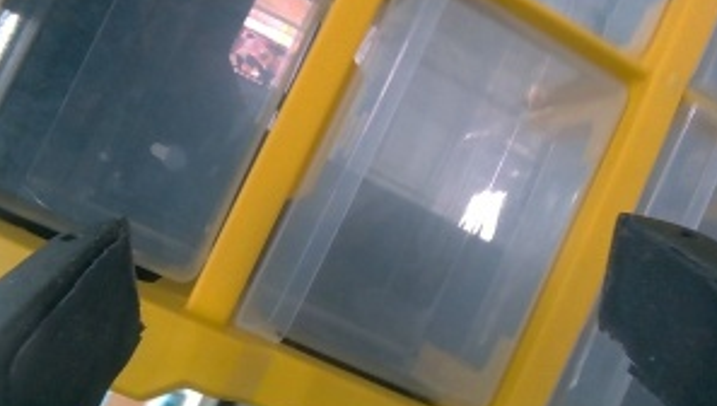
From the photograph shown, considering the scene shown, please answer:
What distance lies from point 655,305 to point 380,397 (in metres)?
0.08

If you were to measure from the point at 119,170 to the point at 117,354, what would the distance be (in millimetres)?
64

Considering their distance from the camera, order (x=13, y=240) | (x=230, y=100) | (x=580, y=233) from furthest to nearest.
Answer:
(x=580, y=233), (x=230, y=100), (x=13, y=240)

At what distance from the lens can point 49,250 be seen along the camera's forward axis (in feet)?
0.25

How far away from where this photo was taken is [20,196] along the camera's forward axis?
0.413 ft

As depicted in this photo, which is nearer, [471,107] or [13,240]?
[13,240]

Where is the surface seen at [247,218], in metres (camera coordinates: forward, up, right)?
(0.134, -0.004, -0.029)

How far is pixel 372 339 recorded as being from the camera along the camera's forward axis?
0.15 metres

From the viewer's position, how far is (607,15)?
0.17 meters

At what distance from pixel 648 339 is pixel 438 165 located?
0.08 metres

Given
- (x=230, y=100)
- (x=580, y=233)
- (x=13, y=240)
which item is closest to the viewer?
(x=13, y=240)

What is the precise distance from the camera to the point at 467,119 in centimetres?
15.6

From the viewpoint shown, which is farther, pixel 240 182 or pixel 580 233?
pixel 580 233

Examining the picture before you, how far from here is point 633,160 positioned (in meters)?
0.16

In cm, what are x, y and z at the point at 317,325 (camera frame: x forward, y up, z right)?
(14.4, -3.4, -1.2)

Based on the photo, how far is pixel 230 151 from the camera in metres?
0.14

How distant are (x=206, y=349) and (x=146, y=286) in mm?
23

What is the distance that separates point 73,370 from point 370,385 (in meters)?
0.09

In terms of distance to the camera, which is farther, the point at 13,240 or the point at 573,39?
the point at 573,39

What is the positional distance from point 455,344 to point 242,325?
0.06m

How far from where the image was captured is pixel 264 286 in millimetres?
134

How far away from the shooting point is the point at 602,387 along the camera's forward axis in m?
0.15

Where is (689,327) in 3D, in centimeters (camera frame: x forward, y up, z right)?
(8.0, -1.8, 4.8)
